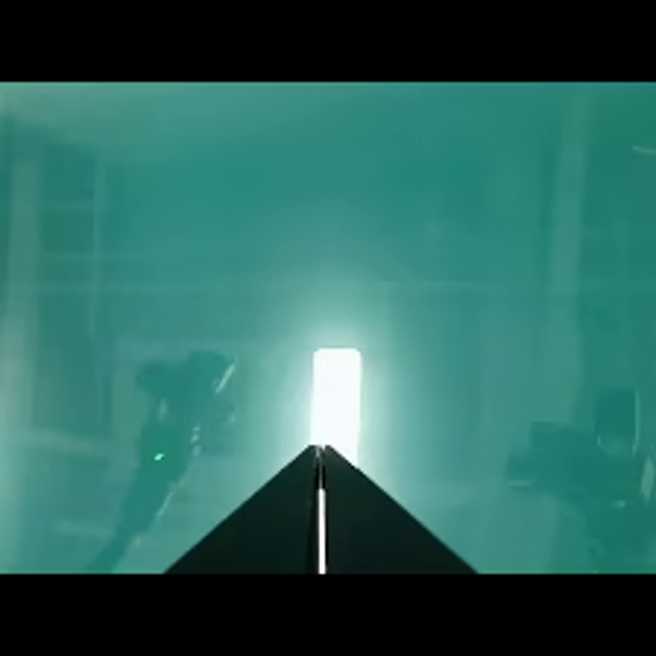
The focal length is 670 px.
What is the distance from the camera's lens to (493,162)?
373mm

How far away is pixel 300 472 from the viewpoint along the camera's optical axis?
0.147 metres

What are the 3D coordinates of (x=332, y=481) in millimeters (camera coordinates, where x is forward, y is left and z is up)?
(141, -10, -25)

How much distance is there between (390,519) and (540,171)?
0.303 meters

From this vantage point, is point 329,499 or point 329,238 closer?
point 329,499

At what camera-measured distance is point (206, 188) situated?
16.16 inches

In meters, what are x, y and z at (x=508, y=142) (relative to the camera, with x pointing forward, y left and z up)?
(0.373, -0.124, 0.123)

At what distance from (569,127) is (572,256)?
2.79 inches

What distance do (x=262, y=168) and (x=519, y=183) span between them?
14.8 cm

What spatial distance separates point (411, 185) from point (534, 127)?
0.072 metres

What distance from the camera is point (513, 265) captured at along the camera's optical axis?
0.364 metres

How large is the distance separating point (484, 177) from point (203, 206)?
0.541 feet

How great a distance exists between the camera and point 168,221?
41.4 centimetres

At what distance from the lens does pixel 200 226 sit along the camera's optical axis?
40.8 cm

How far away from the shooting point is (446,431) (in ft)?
1.212

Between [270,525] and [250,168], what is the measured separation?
32.2 cm

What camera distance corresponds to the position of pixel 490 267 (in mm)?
368

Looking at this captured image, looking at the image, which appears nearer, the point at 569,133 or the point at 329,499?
the point at 329,499

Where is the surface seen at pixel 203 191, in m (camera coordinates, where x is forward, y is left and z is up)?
(0.411, 0.050, 0.106)

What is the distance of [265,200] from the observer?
1.315 ft
